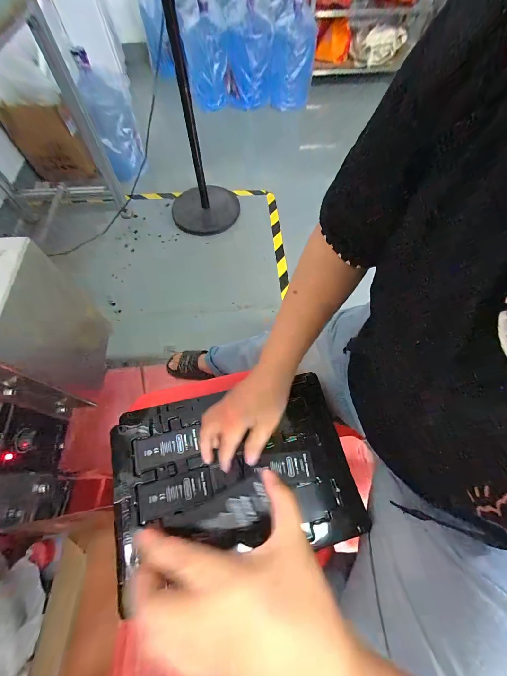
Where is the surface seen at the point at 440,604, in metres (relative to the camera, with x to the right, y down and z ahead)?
(0.210, 0.299, 0.304)

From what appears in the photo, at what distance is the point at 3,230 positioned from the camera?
52.85 inches

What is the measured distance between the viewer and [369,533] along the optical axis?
1.203ft

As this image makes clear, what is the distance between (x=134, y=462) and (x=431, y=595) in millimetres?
406

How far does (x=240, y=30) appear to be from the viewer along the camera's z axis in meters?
1.449

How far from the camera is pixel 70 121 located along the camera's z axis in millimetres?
1260

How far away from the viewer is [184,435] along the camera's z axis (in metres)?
0.416

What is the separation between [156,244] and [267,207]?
60.4cm

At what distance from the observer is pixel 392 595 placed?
1.042 feet

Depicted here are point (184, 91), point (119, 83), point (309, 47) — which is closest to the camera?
point (184, 91)

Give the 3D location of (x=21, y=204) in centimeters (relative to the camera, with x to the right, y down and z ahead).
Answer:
(-110.4, -63.6, 128.9)

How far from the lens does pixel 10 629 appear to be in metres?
0.443

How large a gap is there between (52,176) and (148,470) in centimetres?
206.0

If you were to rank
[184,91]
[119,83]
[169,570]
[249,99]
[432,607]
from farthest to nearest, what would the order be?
[249,99], [119,83], [184,91], [432,607], [169,570]

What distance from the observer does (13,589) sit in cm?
48.0

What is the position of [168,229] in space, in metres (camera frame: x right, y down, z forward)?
(-0.418, -0.534, 1.327)

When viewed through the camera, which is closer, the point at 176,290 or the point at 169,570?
the point at 169,570

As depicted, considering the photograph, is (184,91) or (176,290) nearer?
(184,91)

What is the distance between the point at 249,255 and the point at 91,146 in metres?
0.957

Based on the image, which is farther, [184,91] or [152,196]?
[152,196]

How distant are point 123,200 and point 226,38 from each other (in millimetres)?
982

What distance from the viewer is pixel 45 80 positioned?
4.358ft

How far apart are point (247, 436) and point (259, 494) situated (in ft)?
0.322
